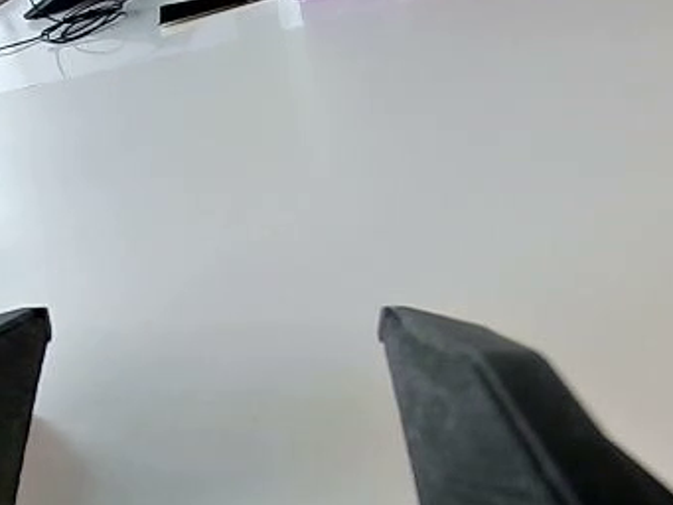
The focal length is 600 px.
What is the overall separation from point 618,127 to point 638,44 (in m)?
0.087

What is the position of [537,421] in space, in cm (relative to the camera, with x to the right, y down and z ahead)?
(2.1, 1.8, 6.7)

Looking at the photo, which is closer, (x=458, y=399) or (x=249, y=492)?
(x=458, y=399)

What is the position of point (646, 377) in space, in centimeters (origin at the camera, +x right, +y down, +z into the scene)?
(7.9, 3.3, 17.0)

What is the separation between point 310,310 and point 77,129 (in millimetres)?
288

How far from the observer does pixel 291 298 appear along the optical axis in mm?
219

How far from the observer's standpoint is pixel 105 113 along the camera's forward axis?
1.403 ft

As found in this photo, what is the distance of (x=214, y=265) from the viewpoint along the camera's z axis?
0.800 ft

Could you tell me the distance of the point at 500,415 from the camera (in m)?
0.068

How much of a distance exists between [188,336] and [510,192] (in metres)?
0.136

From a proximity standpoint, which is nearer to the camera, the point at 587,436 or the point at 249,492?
the point at 587,436

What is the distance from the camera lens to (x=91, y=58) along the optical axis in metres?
0.566

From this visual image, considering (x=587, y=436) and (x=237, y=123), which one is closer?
(x=587, y=436)

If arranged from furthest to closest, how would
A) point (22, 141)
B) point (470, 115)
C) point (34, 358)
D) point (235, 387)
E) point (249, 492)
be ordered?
point (22, 141) > point (470, 115) > point (235, 387) > point (249, 492) > point (34, 358)

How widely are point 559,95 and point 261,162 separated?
0.143 metres

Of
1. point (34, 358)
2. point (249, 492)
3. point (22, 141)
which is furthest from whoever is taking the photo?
point (22, 141)

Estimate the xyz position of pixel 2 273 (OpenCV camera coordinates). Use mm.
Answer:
(-161, 9, 269)

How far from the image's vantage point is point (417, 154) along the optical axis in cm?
29.0

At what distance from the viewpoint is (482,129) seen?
29.7cm

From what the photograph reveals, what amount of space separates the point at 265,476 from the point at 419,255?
4.07 inches

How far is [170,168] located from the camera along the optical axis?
0.329 metres

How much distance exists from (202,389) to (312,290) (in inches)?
2.21

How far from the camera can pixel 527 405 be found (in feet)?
0.224
